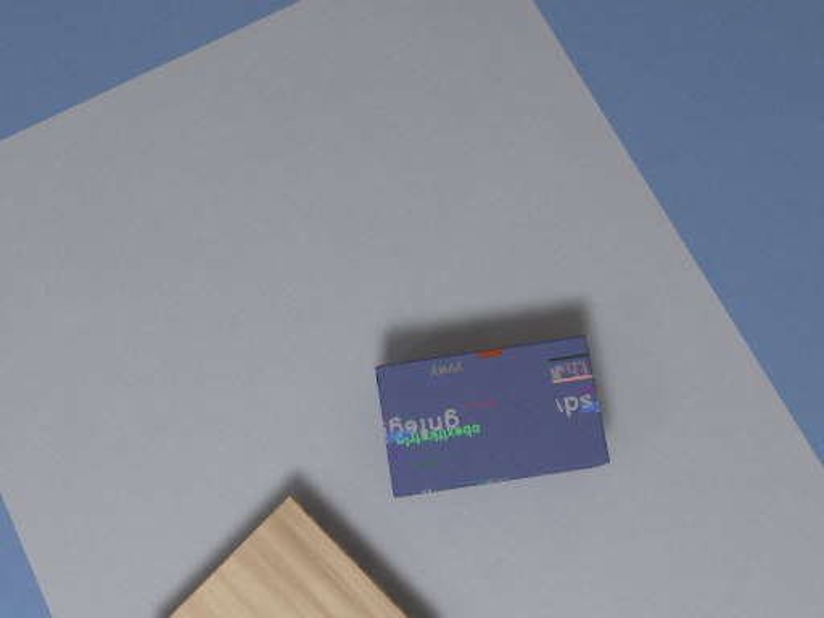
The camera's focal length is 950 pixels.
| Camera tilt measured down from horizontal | 76 degrees |
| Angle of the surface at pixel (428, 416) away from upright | 90 degrees |
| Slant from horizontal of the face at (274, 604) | 0 degrees |
